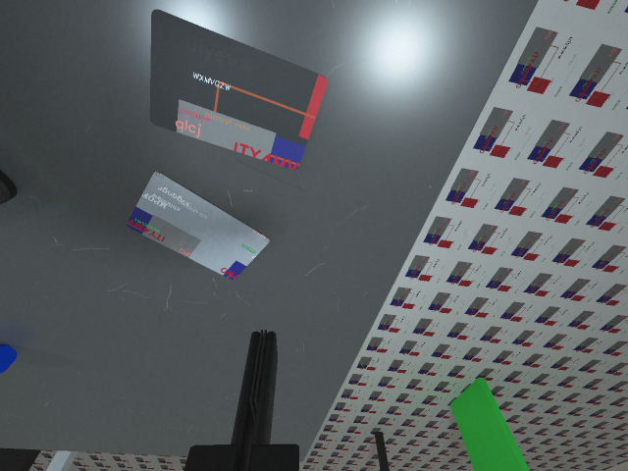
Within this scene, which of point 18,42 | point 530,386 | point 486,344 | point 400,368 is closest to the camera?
point 18,42

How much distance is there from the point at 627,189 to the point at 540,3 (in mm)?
848

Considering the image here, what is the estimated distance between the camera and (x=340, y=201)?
19.2cm

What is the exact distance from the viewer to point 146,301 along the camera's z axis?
249 millimetres

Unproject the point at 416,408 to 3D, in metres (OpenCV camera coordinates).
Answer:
(0.826, 1.395, 2.310)

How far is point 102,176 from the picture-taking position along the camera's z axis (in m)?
0.18

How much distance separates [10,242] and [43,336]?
4.76 inches

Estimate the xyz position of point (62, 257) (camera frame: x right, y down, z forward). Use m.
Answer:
(-0.191, 0.017, 0.218)

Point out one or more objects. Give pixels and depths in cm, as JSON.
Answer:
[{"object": "card", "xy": [195, 227], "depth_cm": 20.2}]

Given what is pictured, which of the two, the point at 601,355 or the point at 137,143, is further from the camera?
the point at 601,355

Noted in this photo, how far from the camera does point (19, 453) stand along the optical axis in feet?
4.70

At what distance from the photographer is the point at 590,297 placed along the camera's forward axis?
5.005 ft

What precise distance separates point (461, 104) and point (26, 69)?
0.23 meters

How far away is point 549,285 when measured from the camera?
1.46 meters

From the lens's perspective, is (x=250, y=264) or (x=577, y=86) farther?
(x=577, y=86)

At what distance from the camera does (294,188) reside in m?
0.19

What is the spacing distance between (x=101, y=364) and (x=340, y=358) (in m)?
0.26

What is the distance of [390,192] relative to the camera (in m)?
0.19
